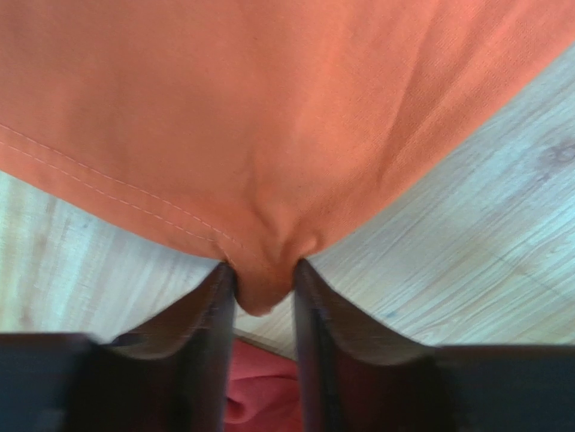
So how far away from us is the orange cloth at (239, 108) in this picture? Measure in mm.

110 mm.

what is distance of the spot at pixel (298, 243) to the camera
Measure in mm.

138 mm.

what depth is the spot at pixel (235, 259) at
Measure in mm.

142 mm.

